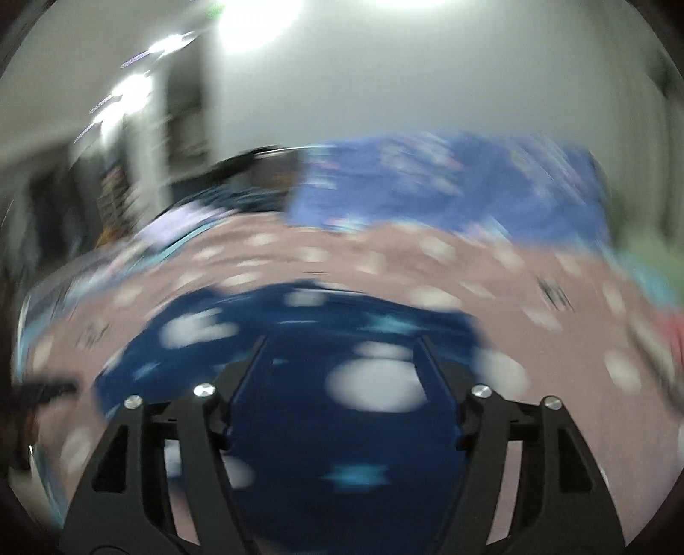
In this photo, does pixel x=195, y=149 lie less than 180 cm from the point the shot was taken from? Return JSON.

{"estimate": false}

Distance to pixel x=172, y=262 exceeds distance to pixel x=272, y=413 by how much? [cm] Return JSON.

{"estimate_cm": 50.1}

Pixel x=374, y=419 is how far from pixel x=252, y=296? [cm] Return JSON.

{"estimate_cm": 25.5}

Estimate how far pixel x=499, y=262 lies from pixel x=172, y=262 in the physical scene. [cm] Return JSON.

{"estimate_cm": 93.6}

